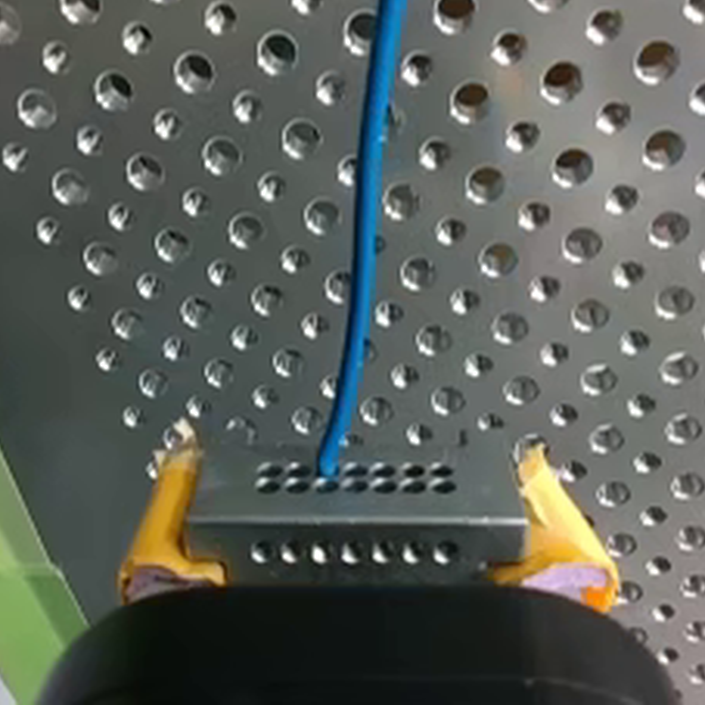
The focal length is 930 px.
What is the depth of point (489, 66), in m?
0.21
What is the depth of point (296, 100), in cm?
21.5
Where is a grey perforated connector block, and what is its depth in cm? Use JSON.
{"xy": [417, 520], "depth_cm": 11.1}
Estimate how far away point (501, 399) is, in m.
0.26
